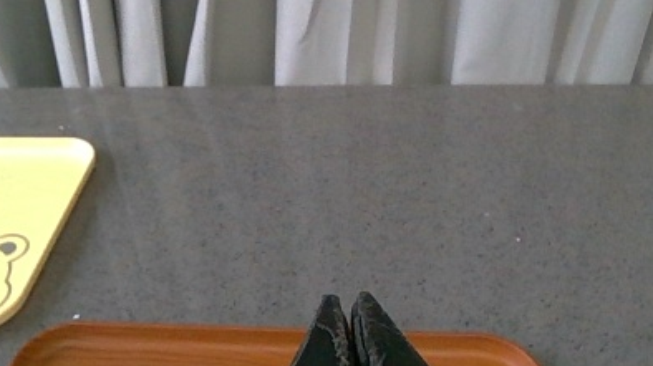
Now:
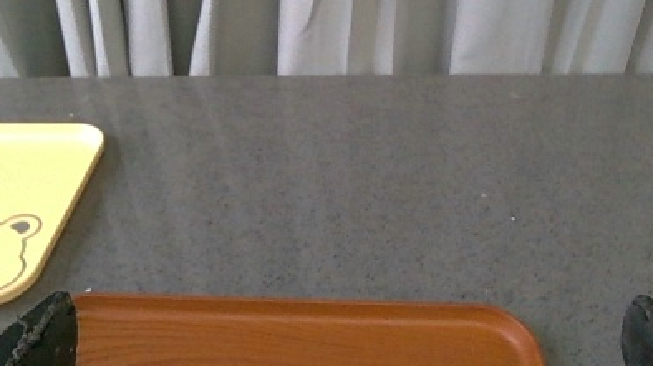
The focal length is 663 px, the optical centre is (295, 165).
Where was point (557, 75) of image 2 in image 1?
[562, 86]
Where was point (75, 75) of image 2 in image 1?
[66, 85]
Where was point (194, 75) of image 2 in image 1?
[189, 85]
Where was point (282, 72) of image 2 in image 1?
[279, 82]
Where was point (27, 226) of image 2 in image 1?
[13, 247]
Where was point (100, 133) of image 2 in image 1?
[90, 147]
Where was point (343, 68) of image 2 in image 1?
[342, 79]
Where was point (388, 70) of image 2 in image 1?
[388, 81]
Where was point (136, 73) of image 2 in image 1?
[129, 83]
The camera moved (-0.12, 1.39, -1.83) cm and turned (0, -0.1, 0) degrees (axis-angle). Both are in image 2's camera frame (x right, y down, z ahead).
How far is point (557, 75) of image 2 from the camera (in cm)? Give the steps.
Match in image 1: (562, 86)
Lens distortion: small
Corrected for the turn = (562, 86) rotated by (0, 0.1, 0) degrees = (563, 86)
Shift in y = 86 - 75 = 11 px
Pixels from centre = 86 - 165 = -79 px
Depth = (focal length × move down - pixels from centre × move ahead) / shift = (663 × 1.39 - (-79) × (-1.83)) / 11 = (921.57 - 144.57) / 11 = 777 / 11 = 70.6 cm
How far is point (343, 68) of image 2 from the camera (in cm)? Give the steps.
Match in image 1: (342, 79)
Lens distortion: small
Corrected for the turn = (342, 79) rotated by (0, 0.1, 0) degrees = (343, 79)
Shift in y = 79 - 68 = 11 px
Pixels from centre = 79 - 165 = -86 px
Depth = (focal length × move down - pixels from centre × move ahead) / shift = (663 × 1.39 - (-86) × (-1.83)) / 11 = (921.57 - 157.38) / 11 = 764.19 / 11 = 69.5 cm
